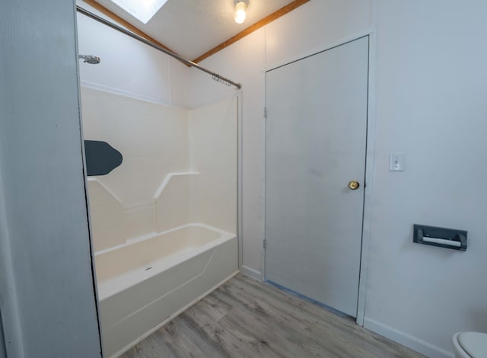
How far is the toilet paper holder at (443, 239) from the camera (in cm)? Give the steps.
Opposite edges: (413, 233), (467, 241)
Real size: about 32.2 cm
Size in pixels = sqrt((467 - 413)^2 + (241 - 233)^2) = 55 px
Focal length: about 190 px
Depth = focal length * real size / size in pixels = 190 * 32.2 / 55 = 111.2 cm
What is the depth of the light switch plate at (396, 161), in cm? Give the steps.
Opposite edges: (396, 153), (396, 171)
Real size: about 12.0 cm
Size in pixels = 171 - 153 = 18 px
Depth = focal length * real size / size in pixels = 190 * 12.0 / 18 = 126.7 cm
